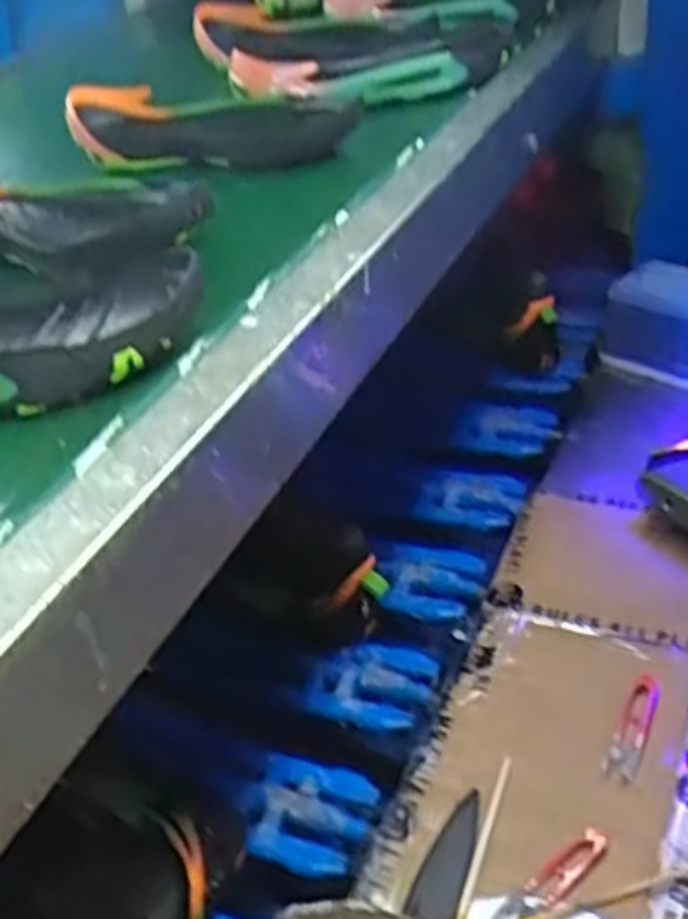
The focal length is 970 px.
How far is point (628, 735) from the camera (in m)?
0.724
